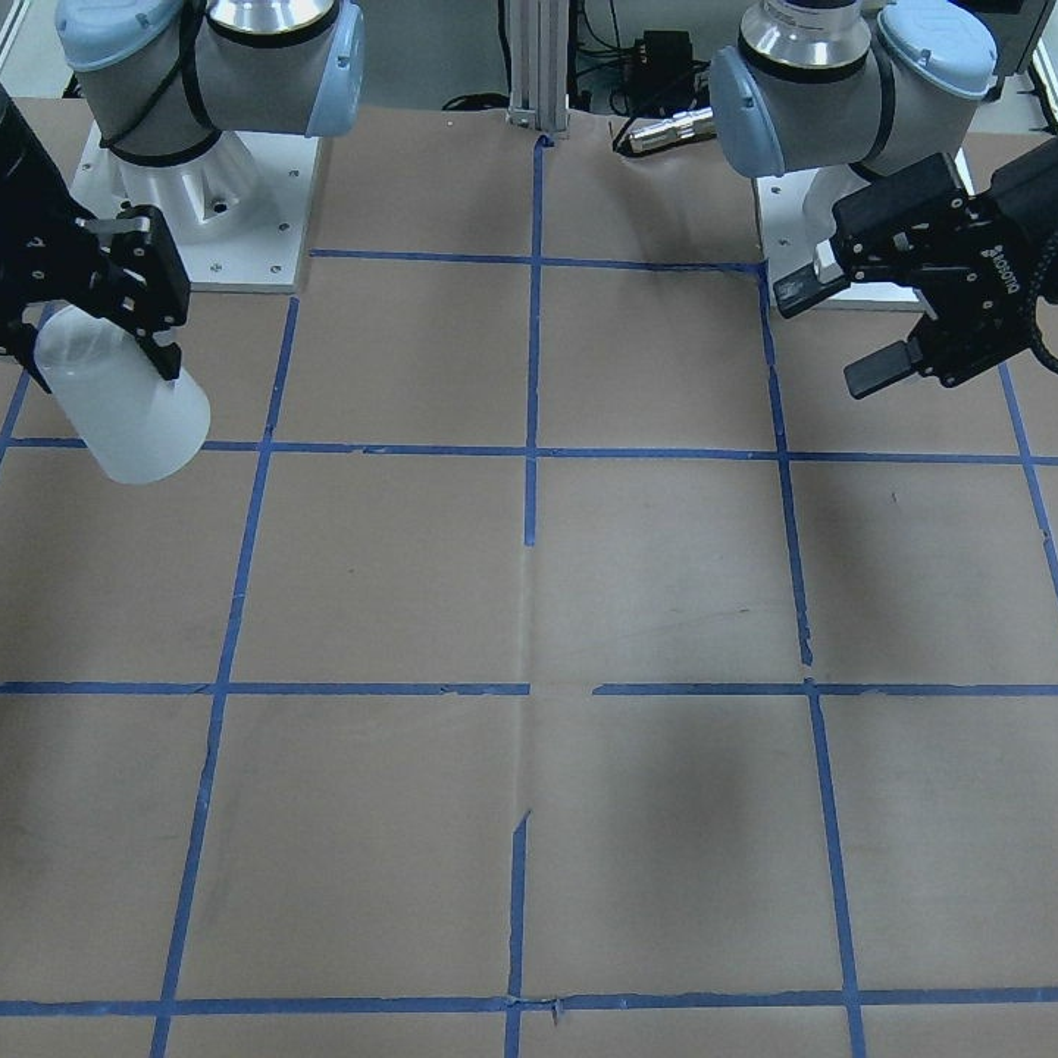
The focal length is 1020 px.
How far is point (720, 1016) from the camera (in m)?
0.73
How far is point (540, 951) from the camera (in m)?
0.75
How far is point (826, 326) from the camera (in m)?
1.06
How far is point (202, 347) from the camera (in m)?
1.01
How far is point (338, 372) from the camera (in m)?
1.00
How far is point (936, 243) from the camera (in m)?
0.50
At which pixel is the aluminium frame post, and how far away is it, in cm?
(537, 30), 109.3 cm
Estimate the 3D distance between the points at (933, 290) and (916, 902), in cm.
48.4
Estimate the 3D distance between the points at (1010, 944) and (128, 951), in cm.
64.8
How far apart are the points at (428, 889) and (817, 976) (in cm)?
29.5
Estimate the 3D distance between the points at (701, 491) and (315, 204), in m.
0.54
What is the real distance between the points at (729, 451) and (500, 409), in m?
0.23
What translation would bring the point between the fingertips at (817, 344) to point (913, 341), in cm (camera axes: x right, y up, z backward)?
5.8, 0.5, -1.8
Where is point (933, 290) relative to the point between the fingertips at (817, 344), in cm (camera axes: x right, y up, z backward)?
5.1, 2.0, 4.3
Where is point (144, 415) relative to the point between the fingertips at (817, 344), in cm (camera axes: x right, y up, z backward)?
-37.5, -3.8, -0.5
